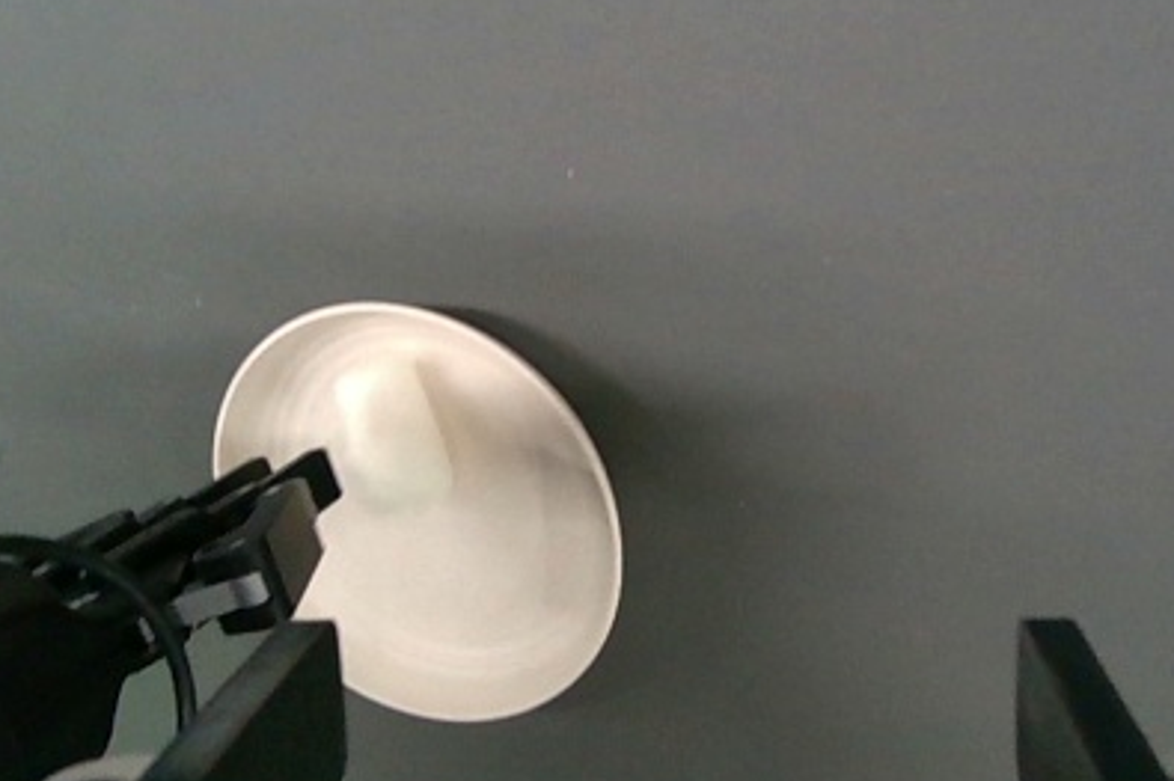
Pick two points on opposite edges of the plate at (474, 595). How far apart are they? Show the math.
Real size ≈ 19.8 cm
Edges: (318, 309), (547, 701)
Apparent size = √((547 - 318)² + (701 - 309)²) = 454 px
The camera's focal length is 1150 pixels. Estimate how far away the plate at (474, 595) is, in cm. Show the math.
Distance = focal length · real size / apparent size = 1150 · 19.8 / 454 = 50.2 cm
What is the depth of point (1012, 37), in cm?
40.4
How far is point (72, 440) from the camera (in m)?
0.571
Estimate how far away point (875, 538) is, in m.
0.470
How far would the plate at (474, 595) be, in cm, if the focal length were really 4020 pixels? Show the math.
Distance = focal length · real size / apparent size = 4020 · 19.8 / 454 = 175.3 cm
